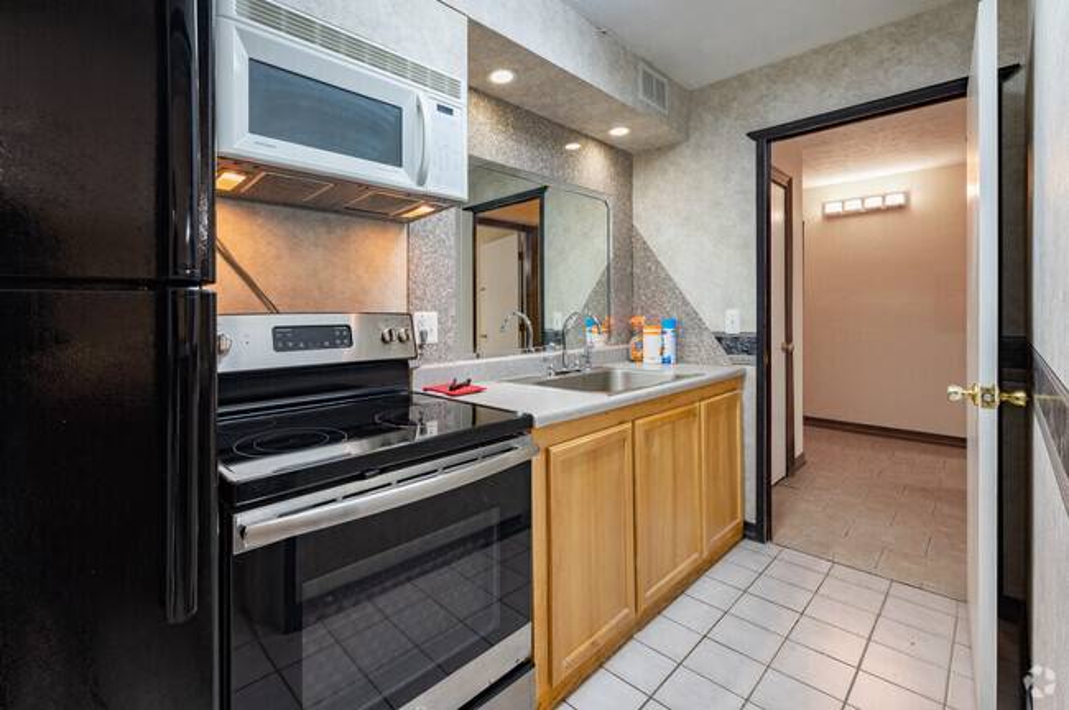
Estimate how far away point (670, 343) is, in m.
2.803
